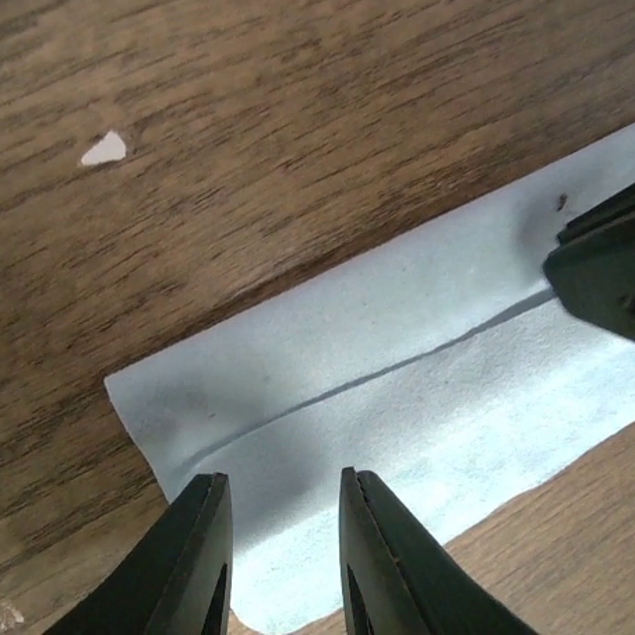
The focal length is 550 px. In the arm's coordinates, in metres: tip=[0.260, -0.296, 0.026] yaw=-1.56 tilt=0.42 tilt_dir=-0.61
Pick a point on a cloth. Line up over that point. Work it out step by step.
Cloth: at (390, 384)
Spot straight below the gripper: (268, 471)
Gap right in the picture ≈ 0.026 m
Gap up in the picture ≈ 0.017 m
Picture right, in the arm's axes = (cos(yaw), sin(yaw)) = (cos(-1.56), sin(-1.56)) = (0.011, -1.000)
Picture up, in the arm's axes = (-sin(yaw), cos(yaw)) = (1.000, 0.011)
Move = gap right · picture right + gap up · picture up = 0.026 · (0.011, -1.000) + 0.017 · (1.000, 0.011) = (0.017, -0.026) m
Target = tip + move = (0.260, -0.296) + (0.017, -0.026) = (0.277, -0.322) m
Distance to move = √(0.017² + (-0.026)²) = 0.031 m
Lined up to begin with (within 0.02 m)? 0.031 ≥ 0.02, so no
